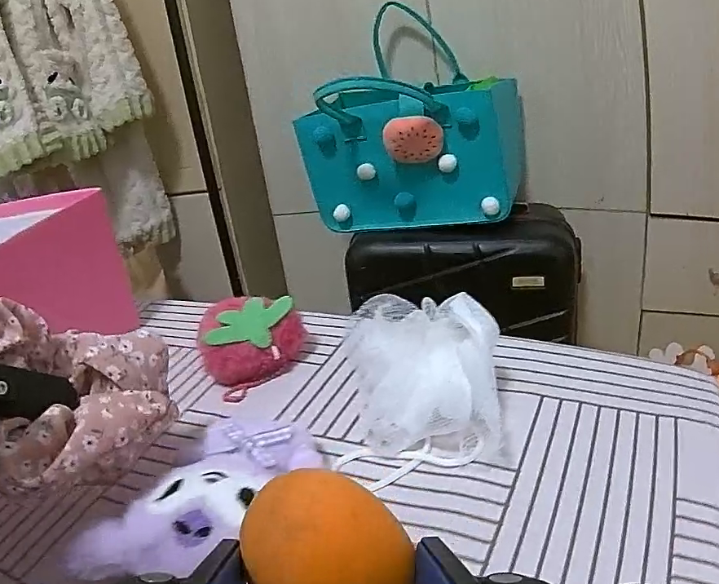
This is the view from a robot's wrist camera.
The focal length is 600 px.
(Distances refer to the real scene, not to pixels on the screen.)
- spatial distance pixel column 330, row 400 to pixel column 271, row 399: 34 mm.
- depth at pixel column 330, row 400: 318 mm.
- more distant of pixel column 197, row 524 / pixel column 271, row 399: Pixel column 271, row 399.
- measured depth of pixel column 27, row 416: 183 mm.
